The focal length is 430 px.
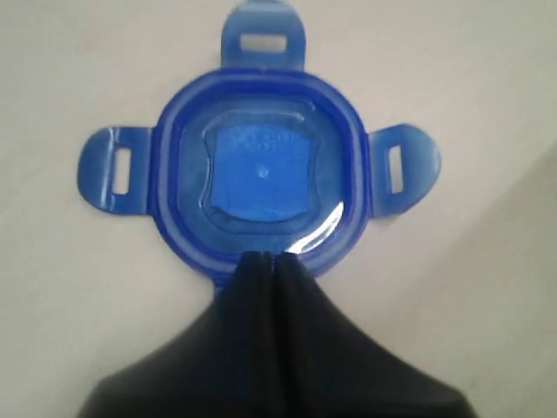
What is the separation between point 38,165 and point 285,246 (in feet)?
0.31

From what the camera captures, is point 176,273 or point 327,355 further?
point 176,273

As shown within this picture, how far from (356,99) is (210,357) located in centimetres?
13.2

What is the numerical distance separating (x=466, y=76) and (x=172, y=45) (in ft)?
0.40

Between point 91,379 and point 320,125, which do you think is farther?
point 320,125

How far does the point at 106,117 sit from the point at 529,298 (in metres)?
0.17

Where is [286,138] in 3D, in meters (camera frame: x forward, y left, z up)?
(0.165, -0.004, 0.019)

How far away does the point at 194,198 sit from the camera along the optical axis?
15.8cm

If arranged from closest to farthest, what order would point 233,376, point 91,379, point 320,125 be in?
point 233,376, point 91,379, point 320,125

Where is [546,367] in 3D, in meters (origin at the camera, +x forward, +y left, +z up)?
(0.154, -0.096, -0.063)

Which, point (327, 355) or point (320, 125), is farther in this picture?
point (320, 125)

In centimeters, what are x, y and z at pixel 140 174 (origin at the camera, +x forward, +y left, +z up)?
(15.9, 5.1, 0.5)

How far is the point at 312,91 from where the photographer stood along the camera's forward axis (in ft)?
0.54

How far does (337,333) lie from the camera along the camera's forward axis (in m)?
0.08

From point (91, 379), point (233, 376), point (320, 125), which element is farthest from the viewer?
point (320, 125)

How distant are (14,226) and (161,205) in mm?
52

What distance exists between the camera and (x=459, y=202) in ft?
0.55

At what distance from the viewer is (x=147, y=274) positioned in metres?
0.15

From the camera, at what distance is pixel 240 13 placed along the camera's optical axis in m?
0.16

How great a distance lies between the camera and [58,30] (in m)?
0.17

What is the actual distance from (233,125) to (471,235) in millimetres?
100

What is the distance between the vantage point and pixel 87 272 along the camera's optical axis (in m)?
0.15

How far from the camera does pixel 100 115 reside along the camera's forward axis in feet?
0.55
